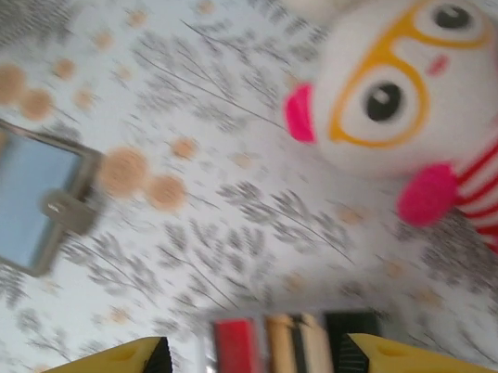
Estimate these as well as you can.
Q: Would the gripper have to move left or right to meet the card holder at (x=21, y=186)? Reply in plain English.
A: Horizontally, the card holder at (x=21, y=186) is offset from the gripper to the left.
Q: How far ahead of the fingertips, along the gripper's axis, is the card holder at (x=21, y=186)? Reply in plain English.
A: The card holder at (x=21, y=186) lies ahead of the gripper tips, along the gripper axis, by 0.20 m.
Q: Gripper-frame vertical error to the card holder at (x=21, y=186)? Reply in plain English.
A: The TCP, moving up or down in the gripper's frame to center on the card holder at (x=21, y=186), needs to go 0.03 m down.
